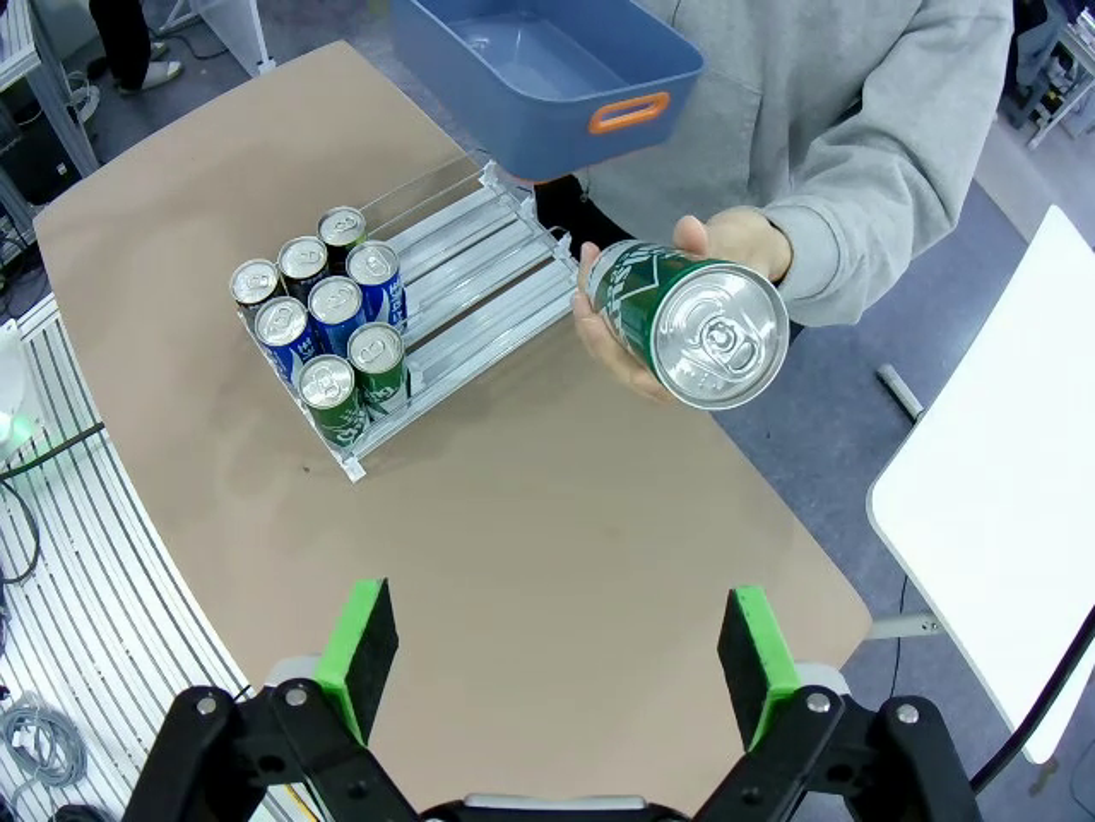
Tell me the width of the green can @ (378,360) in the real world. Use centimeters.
4.5 cm

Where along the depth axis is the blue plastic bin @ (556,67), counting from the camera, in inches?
21.8 in

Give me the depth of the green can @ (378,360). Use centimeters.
53.5 cm

